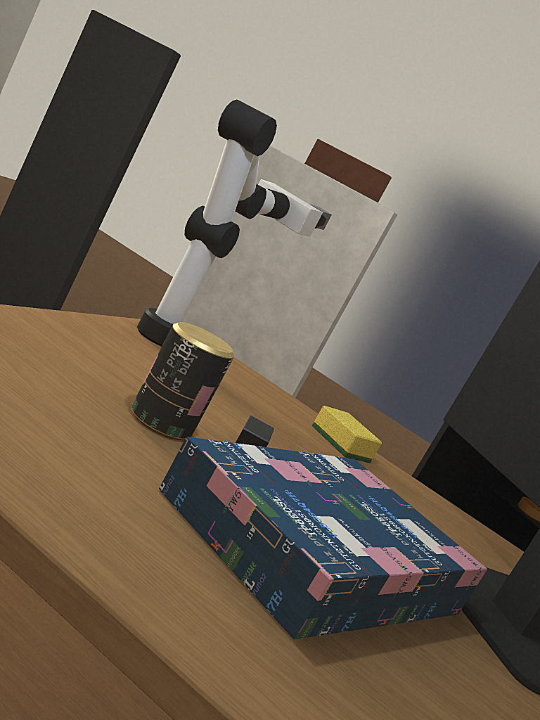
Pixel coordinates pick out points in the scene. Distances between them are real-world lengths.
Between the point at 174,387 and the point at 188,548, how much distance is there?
222 mm

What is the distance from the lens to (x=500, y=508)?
8.029 feet

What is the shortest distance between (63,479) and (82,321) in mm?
464

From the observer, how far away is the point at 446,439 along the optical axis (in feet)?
6.491

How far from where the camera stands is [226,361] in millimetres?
848

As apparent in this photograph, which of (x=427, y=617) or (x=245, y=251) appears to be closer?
(x=427, y=617)

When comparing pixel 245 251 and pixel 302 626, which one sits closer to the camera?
pixel 302 626

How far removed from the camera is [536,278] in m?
1.031

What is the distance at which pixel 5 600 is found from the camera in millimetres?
1793

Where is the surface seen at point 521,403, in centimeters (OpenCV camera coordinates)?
(30.4, 5.3, 97.4)

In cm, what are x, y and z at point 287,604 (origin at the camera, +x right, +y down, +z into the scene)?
(1.4, 18.8, 61.8)

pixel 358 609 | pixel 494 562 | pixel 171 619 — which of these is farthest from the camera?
pixel 494 562

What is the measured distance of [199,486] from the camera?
700mm

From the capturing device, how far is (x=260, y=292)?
10.244ft

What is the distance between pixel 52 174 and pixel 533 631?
2608 mm

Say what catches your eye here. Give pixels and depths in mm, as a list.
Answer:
- can [182, 381]: 837 mm
- sponge [346, 434]: 1130 mm

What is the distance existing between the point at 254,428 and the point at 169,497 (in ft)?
0.744

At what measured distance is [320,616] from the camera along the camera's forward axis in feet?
2.031
